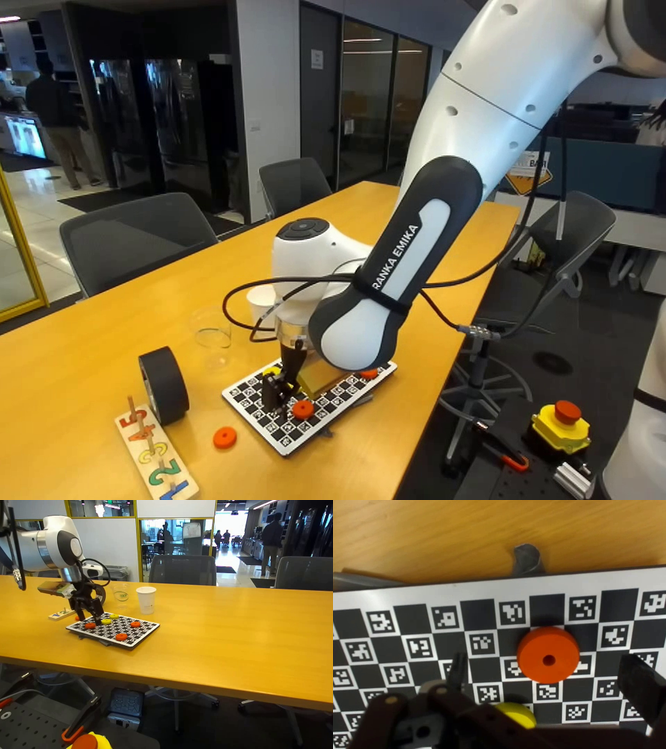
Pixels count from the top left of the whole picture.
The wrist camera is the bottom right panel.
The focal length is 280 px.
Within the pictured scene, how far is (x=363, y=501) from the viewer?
0.161 meters

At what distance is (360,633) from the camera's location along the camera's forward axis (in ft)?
0.567

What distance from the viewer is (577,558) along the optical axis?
17.1cm

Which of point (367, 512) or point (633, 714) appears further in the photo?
point (633, 714)

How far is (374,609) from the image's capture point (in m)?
0.165

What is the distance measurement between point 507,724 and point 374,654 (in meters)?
0.124

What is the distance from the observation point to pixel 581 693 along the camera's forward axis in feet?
0.629

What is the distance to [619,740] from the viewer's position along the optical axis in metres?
0.091

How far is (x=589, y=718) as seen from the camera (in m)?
0.202

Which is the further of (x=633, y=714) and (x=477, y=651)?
(x=633, y=714)

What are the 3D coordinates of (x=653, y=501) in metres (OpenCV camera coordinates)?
(0.084, -0.068, 0.158)

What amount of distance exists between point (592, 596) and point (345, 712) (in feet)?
0.617

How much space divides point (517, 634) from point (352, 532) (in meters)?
0.118

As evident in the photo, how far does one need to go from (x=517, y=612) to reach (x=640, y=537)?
8.3cm

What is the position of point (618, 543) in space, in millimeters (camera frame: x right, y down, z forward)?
(69, -48, 167)

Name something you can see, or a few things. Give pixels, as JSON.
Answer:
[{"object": "orange-red ring", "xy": [547, 648]}]

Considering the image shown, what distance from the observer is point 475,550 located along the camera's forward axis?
0.559 feet
